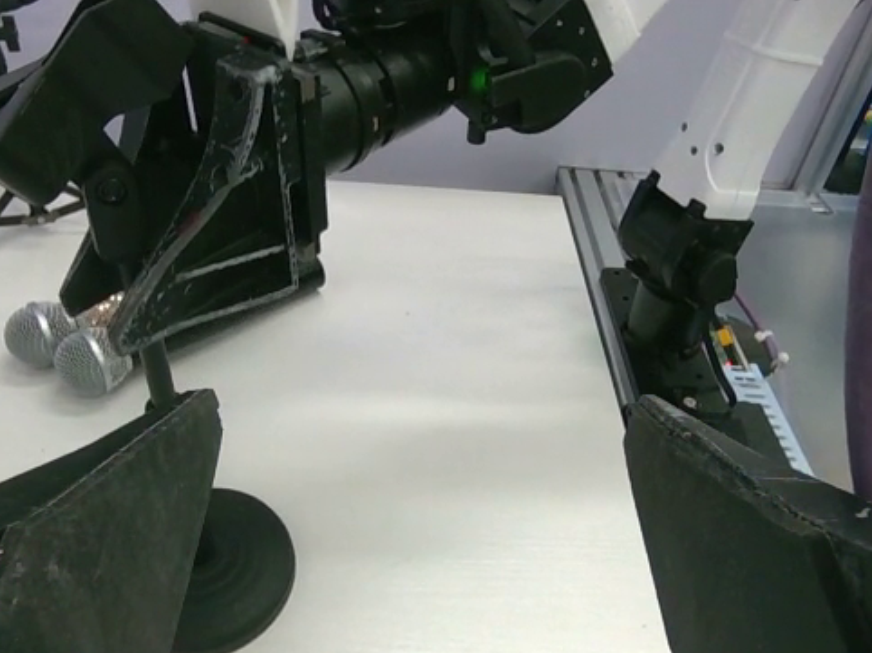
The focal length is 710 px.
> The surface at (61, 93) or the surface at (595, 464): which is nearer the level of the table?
surface at (595, 464)
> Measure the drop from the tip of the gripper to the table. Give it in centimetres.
29.0
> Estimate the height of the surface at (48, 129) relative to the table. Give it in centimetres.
29.3
